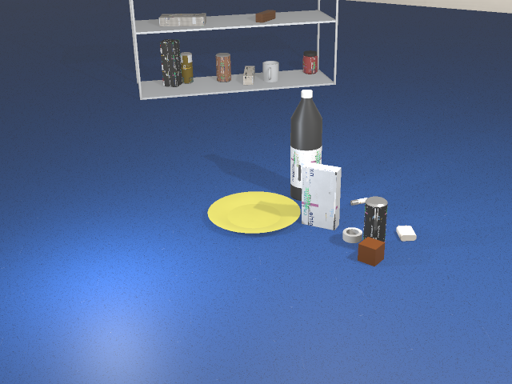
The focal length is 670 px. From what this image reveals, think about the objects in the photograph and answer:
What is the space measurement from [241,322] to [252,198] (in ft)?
1.883

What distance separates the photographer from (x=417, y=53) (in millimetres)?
3477

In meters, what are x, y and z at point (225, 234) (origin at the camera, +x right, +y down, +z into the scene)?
(-0.080, 0.109, 1.732)

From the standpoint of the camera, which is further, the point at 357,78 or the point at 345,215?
the point at 357,78

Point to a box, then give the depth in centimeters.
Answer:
[321,195], 171.3 centimeters

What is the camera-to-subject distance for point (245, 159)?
219.3 cm

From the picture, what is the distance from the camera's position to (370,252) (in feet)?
5.135

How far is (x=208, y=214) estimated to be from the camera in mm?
1798

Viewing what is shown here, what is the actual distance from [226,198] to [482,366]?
2.867 ft

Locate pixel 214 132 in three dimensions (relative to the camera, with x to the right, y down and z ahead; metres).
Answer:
(-0.154, -0.218, 2.437)

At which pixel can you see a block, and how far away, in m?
(371, 251), 1.561 m

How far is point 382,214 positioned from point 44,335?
801 mm

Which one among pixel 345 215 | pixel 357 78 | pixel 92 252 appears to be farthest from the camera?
pixel 357 78

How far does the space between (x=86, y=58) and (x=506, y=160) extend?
7.463 ft

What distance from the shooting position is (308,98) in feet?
5.909

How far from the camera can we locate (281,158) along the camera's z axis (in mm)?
2193

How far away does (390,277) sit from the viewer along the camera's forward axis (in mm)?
1529

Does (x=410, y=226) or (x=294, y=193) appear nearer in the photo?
(x=410, y=226)

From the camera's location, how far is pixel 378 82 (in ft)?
9.800
